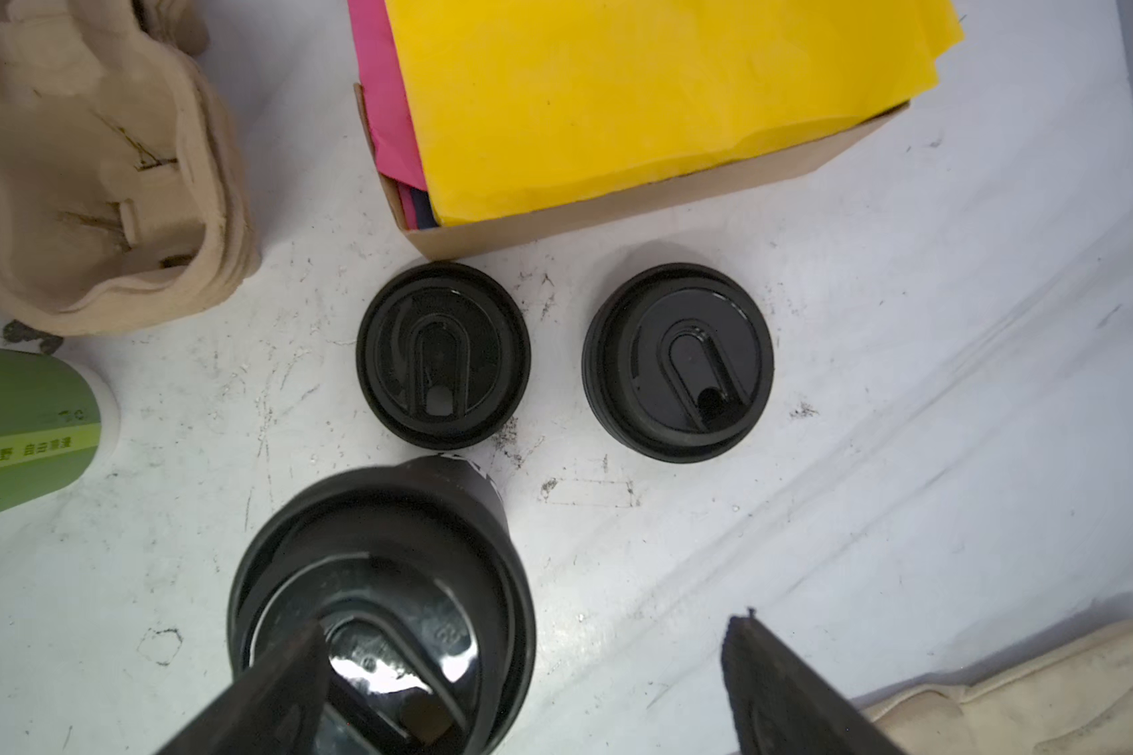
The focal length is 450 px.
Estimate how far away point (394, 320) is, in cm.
22.0
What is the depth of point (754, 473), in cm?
23.7
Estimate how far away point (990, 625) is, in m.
0.238
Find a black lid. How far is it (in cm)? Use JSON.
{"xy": [678, 355], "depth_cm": 20.4}
